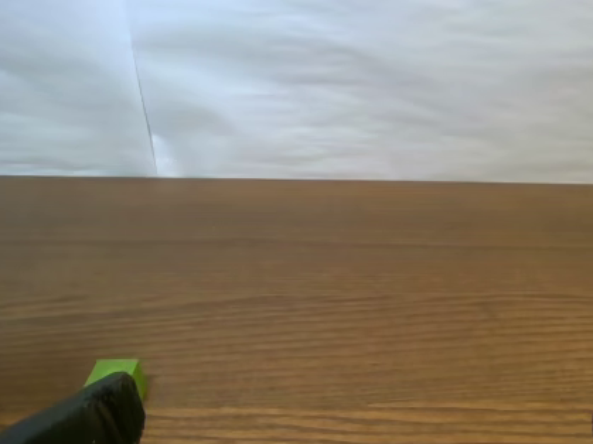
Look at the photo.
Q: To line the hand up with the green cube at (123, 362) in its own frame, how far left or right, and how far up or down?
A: Left 6.4 in, then down 5.1 in
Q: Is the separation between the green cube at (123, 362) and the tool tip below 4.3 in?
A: No
